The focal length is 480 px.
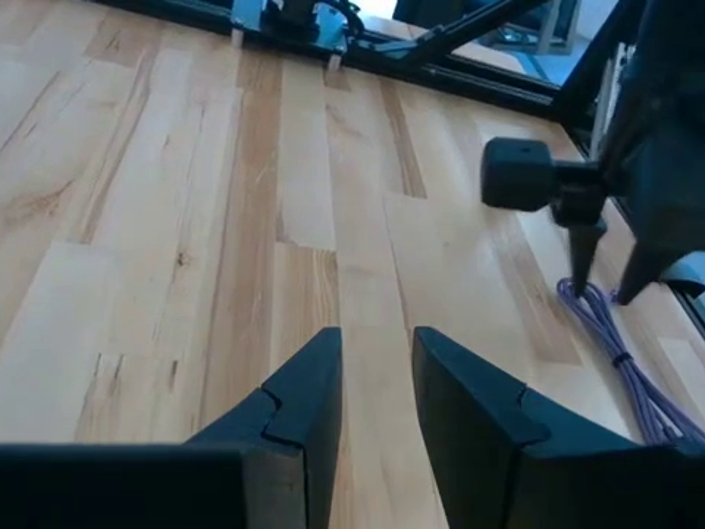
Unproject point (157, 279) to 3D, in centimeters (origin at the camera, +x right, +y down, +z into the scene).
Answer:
(-11.6, 0.9, 28.0)

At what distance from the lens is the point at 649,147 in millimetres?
230

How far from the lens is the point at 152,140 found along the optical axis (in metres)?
0.361

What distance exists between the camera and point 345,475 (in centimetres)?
23.8

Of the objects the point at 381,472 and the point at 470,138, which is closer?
the point at 381,472

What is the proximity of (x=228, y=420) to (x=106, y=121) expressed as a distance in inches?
14.52

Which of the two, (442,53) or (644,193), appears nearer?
(644,193)

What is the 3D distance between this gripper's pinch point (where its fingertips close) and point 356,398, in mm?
168

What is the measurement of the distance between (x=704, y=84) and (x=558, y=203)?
8.7cm

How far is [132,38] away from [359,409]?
0.412 m

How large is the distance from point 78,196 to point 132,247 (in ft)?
0.183

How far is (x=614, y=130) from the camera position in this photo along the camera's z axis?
258mm

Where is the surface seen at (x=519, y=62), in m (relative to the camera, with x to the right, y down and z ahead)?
(0.240, -0.291, 0.693)

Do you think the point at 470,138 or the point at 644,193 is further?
the point at 470,138

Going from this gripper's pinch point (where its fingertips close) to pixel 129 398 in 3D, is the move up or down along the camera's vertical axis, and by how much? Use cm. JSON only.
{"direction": "down", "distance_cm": 4.6}

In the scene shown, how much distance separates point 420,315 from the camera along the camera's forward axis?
327mm

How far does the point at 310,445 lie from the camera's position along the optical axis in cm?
6.0

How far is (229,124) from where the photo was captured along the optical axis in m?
0.405

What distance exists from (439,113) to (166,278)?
37.5 centimetres

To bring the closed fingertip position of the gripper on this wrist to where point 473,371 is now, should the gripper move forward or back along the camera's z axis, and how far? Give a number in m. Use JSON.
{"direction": "back", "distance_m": 0.028}

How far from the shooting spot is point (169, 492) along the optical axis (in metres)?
0.035

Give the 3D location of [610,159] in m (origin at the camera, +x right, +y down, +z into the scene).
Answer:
(0.142, -0.058, 0.265)

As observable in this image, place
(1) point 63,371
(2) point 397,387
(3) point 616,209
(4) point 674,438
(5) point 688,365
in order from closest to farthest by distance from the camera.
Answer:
(1) point 63,371 → (2) point 397,387 → (4) point 674,438 → (5) point 688,365 → (3) point 616,209

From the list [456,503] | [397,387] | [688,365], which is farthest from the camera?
[688,365]

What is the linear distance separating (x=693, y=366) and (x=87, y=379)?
0.430m

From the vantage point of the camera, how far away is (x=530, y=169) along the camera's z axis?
0.277 m

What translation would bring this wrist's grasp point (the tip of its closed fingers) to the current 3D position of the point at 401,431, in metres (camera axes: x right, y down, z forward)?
(0.021, 0.073, 0.155)
